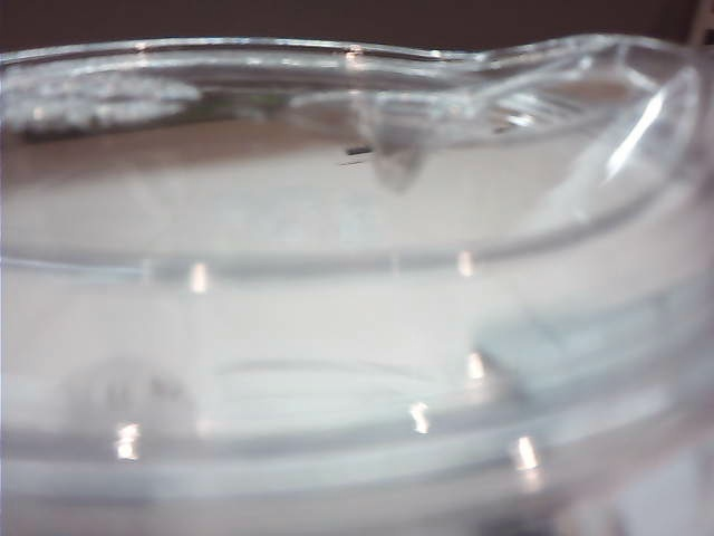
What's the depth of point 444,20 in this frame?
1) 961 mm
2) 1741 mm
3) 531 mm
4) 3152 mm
3) 531 mm
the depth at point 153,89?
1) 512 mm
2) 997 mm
1) 512 mm
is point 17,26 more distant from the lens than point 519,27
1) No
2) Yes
1) No
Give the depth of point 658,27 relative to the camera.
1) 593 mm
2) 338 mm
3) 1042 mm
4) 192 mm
1) 593 mm
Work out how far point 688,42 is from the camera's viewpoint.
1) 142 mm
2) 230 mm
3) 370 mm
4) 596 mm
4) 596 mm
